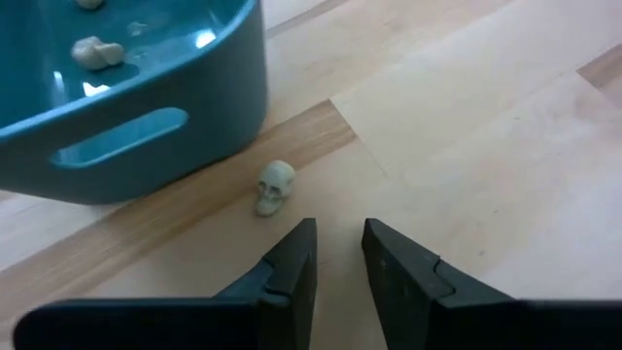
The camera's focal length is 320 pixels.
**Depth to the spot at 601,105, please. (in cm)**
12.6 centimeters, roughly.

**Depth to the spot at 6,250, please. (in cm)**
11.6 centimeters, roughly.

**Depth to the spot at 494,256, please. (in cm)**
10.6 centimeters, roughly.

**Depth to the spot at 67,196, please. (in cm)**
9.5 centimeters, roughly.

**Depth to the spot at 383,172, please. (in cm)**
11.9 centimeters, roughly.

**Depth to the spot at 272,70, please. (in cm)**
14.0 centimeters, roughly.

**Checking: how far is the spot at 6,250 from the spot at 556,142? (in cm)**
They're about 21.2 centimeters apart.

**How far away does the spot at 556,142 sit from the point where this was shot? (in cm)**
12.1 centimeters from the camera.

